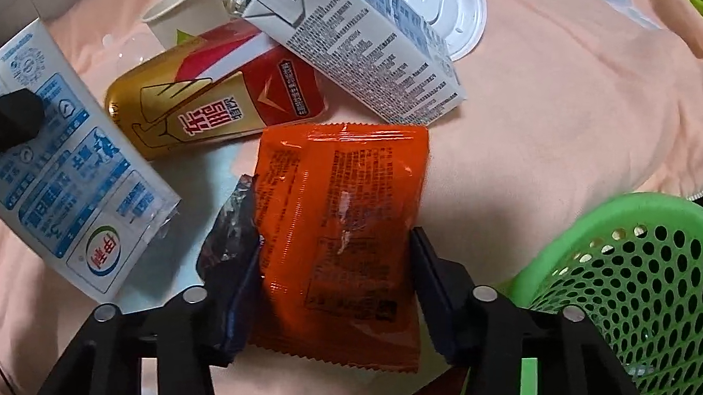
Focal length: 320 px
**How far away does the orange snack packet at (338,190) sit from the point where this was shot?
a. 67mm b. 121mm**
b. 121mm

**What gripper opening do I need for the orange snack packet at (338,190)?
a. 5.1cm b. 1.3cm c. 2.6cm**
a. 5.1cm

